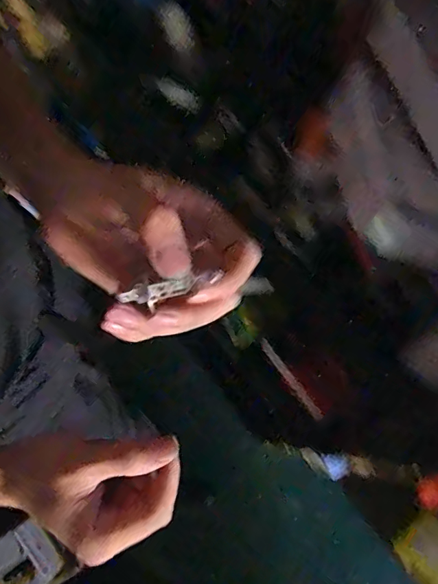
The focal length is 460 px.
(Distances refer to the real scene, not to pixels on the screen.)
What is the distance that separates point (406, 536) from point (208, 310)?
146.5 cm

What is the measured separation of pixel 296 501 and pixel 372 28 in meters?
1.510

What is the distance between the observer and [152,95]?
21.52 inches

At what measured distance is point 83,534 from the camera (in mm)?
288

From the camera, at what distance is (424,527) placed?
1375mm

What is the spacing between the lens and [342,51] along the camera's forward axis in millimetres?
405

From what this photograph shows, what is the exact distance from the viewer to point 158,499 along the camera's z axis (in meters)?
0.306

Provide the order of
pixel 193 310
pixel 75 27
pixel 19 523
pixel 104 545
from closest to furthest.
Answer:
pixel 193 310
pixel 104 545
pixel 75 27
pixel 19 523

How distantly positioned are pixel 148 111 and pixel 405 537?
1.427 meters

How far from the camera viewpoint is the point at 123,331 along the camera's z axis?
0.859 feet

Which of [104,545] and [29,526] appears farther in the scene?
[29,526]

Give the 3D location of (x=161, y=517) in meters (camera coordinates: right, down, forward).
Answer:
(-0.039, 0.153, 0.303)

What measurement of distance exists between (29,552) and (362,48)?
3.765 ft

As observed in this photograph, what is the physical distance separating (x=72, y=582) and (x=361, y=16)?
151.3 cm

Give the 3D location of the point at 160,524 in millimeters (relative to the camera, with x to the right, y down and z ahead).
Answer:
(-40, 157, 302)

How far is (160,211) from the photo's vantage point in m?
0.235

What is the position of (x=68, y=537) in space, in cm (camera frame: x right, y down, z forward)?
(-9.9, 16.1, 28.9)

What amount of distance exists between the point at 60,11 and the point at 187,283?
1.444ft

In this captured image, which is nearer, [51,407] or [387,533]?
[51,407]

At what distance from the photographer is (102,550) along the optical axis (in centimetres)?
28.5

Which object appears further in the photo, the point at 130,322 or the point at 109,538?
the point at 109,538

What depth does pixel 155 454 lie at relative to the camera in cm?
30.5

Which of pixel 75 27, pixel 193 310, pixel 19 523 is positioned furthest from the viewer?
pixel 19 523
